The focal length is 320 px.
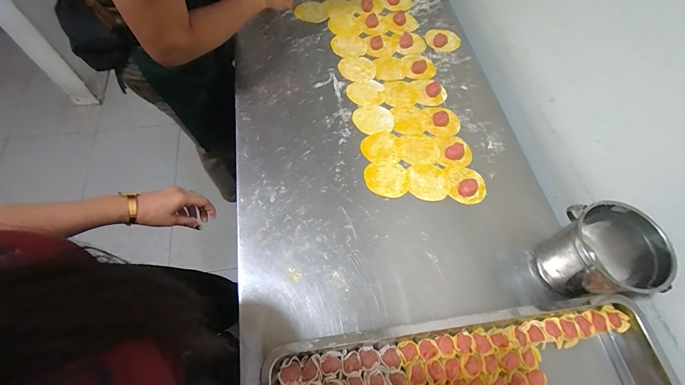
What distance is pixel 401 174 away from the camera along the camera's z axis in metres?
0.639

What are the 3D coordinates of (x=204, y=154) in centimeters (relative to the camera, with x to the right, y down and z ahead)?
(-45.4, -12.6, 104.9)

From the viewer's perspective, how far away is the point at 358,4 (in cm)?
84.6

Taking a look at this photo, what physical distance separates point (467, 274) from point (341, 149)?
335 millimetres

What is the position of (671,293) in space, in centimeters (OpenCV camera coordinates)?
(49.9, 15.3, 48.3)

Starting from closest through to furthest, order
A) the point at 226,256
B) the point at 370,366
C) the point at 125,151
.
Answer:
the point at 370,366 → the point at 226,256 → the point at 125,151

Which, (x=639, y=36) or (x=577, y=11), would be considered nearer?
(x=639, y=36)

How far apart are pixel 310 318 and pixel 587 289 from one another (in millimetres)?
439

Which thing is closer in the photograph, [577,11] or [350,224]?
[350,224]

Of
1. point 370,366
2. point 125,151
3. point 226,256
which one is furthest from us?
point 125,151

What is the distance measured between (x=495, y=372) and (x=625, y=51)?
625mm

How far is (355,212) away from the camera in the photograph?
59.6 cm

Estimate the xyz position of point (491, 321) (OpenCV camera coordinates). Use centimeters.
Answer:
(22.4, 19.4, 48.0)

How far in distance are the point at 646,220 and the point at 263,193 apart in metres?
0.613

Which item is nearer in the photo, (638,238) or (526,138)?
(638,238)

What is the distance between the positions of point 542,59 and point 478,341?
0.591 m

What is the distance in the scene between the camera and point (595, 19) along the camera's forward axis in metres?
0.625

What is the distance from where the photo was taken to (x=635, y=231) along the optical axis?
46.1 cm

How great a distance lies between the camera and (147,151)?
1.731 m

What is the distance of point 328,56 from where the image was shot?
774 millimetres

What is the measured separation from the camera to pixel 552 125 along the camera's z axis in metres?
0.655

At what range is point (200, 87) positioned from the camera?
764mm

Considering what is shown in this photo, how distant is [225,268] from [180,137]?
0.816 meters
